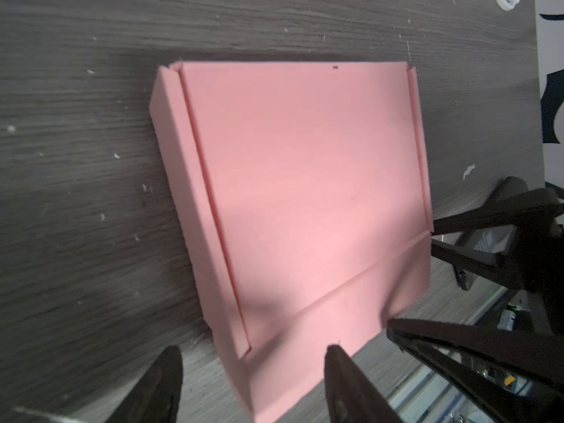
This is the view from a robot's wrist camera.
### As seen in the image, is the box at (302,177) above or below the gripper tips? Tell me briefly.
The box at (302,177) appears above the gripper tips in the image.

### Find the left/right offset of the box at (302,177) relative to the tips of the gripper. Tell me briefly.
It's 0.024 meters to the right.

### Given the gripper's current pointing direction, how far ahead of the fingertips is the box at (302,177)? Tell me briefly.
That'd be 0.047 meters.

